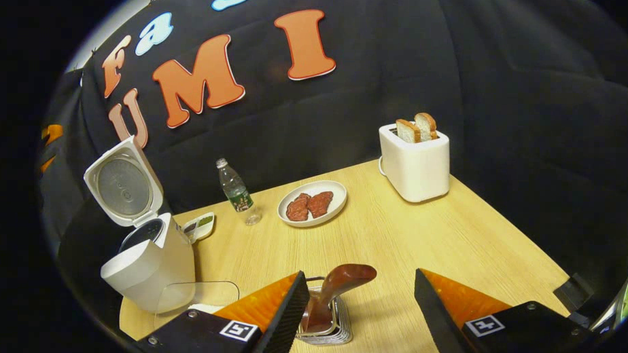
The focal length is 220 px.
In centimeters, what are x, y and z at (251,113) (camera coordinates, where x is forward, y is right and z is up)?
(71.8, -22.8, 24.6)

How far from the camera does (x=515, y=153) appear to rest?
0.466 meters

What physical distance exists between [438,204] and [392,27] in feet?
2.208

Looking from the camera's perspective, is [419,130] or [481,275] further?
[419,130]

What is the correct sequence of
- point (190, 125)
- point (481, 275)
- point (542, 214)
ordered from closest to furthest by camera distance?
point (481, 275) < point (542, 214) < point (190, 125)

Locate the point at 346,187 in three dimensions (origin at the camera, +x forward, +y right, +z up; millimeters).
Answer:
(662, 98, -37)

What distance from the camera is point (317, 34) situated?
1.896 ft

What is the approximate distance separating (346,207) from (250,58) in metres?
0.632

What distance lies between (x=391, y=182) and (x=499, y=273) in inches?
15.58

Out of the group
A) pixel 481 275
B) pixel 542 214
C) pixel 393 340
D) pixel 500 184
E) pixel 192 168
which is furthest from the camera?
pixel 192 168

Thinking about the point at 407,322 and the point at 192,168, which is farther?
the point at 192,168

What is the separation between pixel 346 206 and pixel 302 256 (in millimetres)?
201

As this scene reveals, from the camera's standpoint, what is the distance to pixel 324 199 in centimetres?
60.8

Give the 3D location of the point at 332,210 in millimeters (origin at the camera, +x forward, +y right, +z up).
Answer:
(564, 46, -100)

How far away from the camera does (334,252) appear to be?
16.84 inches

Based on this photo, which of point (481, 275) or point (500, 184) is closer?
point (481, 275)

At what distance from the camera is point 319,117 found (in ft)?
2.376

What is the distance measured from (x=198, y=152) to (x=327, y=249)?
2.176ft

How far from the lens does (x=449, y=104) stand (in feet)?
2.211

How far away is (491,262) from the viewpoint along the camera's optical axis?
24.9 centimetres

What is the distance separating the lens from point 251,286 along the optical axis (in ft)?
1.302

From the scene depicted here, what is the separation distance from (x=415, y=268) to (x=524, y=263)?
206 mm

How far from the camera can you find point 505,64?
375 mm
